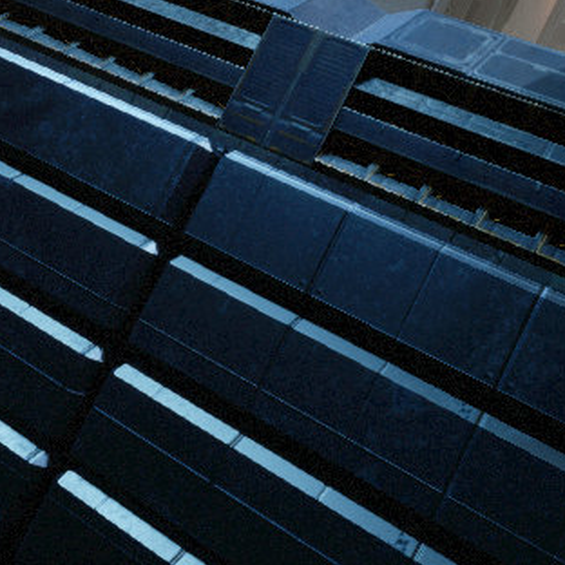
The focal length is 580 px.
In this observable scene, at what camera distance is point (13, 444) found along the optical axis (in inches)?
202

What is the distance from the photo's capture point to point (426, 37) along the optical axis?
506 centimetres

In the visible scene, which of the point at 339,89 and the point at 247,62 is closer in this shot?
the point at 339,89

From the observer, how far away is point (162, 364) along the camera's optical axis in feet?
15.4

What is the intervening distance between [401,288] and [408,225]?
72cm

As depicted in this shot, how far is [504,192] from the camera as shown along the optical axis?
4217 mm

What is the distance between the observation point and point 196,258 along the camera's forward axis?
4970 millimetres

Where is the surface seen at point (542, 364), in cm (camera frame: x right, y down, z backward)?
(168, 53, -349)

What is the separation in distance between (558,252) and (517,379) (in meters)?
1.10

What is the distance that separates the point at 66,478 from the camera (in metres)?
4.88

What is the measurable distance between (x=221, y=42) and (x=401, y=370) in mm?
3613

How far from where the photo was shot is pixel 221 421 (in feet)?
14.7

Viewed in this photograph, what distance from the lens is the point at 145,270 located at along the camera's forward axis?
4.97 meters

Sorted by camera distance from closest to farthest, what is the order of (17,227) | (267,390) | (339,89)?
(267,390) < (339,89) < (17,227)

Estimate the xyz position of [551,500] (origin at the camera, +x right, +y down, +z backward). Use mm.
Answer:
(1666, 1361, -3326)

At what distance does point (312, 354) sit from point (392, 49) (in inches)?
107

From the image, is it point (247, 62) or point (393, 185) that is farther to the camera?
point (247, 62)

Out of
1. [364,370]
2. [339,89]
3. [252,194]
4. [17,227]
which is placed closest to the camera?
[364,370]

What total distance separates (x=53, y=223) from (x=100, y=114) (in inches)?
39.4

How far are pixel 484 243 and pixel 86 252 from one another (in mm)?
3271

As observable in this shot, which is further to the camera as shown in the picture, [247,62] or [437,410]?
[247,62]

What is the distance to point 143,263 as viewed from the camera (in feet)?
16.3

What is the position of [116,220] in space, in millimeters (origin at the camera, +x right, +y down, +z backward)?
(-1353, -531, -5366)
